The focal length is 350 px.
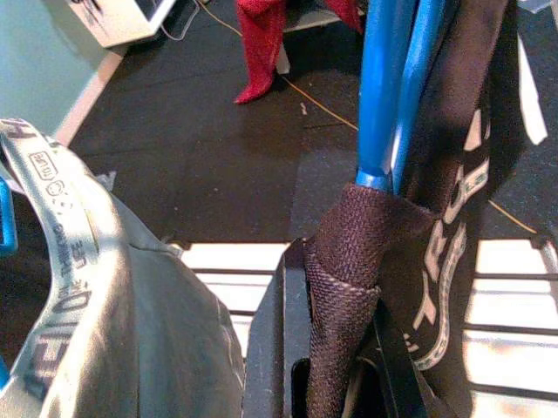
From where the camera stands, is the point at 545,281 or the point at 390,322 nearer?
the point at 390,322

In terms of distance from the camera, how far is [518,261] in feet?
2.525

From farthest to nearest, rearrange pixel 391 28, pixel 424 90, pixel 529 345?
1. pixel 529 345
2. pixel 424 90
3. pixel 391 28

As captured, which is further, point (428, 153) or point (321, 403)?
point (428, 153)

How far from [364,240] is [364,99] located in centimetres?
2.8

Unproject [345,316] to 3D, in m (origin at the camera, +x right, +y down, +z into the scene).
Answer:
(0.013, 0.021, 0.066)

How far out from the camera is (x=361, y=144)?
0.070m

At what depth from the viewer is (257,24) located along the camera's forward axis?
3.370 feet

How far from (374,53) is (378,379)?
6.1cm

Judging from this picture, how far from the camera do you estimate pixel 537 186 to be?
85.6 cm

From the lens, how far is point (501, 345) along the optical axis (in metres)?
0.705

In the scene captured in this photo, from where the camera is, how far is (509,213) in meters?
0.835

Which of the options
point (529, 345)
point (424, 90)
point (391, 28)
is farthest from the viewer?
point (529, 345)

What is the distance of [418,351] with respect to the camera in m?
0.153

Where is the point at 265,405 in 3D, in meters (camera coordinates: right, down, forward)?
(-0.002, 0.035, 0.060)

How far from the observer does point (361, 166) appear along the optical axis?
0.231 feet

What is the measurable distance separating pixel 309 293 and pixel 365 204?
0.023 metres

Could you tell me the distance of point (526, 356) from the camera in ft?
2.228

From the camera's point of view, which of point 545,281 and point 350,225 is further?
point 545,281

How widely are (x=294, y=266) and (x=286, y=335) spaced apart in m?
0.017

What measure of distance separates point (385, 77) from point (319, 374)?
0.058m

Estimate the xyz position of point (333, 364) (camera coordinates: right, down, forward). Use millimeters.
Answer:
(10, 31, 67)

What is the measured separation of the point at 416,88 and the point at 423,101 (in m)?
0.015
